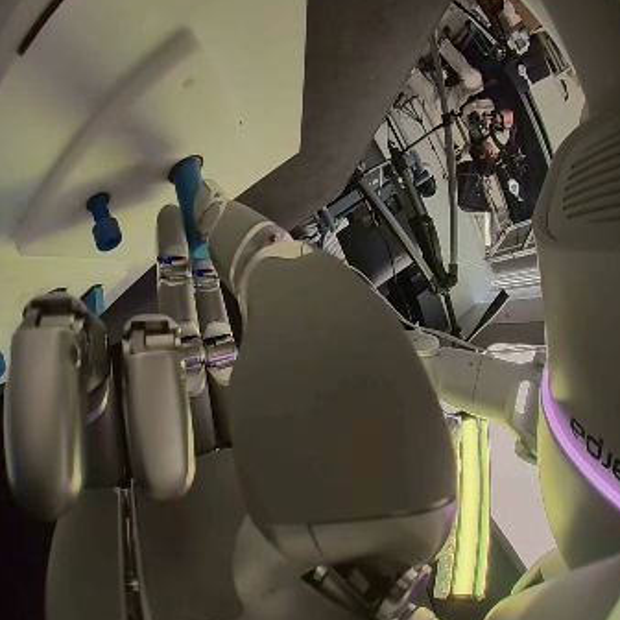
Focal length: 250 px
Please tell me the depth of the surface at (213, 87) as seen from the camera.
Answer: 8.8 centimetres
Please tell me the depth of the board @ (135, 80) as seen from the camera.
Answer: 5.7 centimetres
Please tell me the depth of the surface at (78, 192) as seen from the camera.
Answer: 7.1 centimetres
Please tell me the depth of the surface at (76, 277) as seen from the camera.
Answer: 11.7 centimetres
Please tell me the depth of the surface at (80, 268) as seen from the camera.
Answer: 11.3 centimetres
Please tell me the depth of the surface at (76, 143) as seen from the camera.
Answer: 5.5 centimetres
